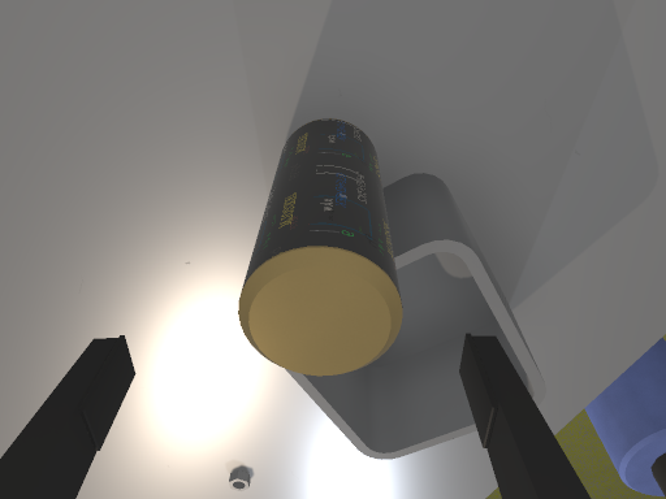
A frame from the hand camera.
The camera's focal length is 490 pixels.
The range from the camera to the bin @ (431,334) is 32.9 centimetres.
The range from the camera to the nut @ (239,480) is 41.0 centimetres.
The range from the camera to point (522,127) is 25.6 centimetres.
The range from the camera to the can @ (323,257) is 14.3 centimetres.
